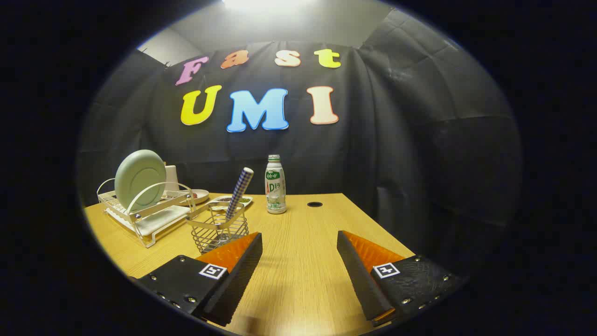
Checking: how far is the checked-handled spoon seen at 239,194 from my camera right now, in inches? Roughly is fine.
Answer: Approx. 7 inches.
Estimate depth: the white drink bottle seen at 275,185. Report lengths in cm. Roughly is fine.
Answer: Approx. 44 centimetres.
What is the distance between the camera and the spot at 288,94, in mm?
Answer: Approx. 820 millimetres.
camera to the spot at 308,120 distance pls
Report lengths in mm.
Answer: Approx. 839 millimetres.
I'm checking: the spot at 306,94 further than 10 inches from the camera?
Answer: Yep.
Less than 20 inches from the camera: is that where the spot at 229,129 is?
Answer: Nope.
